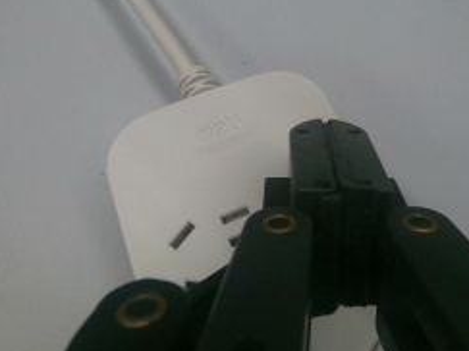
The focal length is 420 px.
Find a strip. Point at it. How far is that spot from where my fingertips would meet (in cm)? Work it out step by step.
Where the fingertips would meet: at (312, 153), depth ≈ 11.2 cm
Strip: at (209, 159), depth ≈ 11.5 cm
Ahead = object depth − fingertip depth = 11.5 − 11.2 = 0.3 cm
Right of the fingertips ≈ -2.8 cm
Down from the fingertips ≈ 0.2 cm
Distance = √(ahead² + right² + down²) = √(0.3² + (-2.8)² + 0.2²) = 2.8 cm
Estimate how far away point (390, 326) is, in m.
0.071
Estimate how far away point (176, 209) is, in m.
0.108
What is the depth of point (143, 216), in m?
0.107
